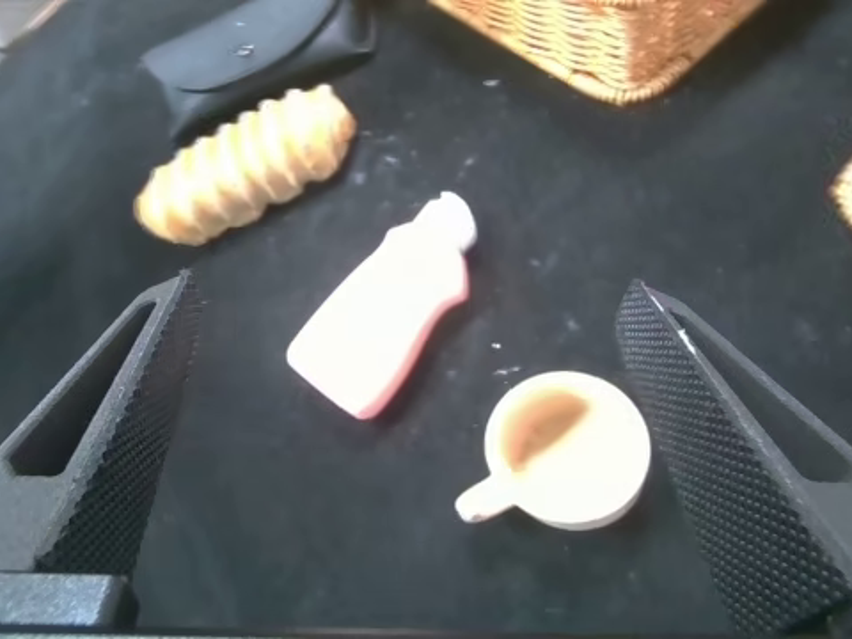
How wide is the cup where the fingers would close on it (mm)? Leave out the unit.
57
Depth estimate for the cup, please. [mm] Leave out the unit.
237
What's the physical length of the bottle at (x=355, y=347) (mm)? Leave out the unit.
115
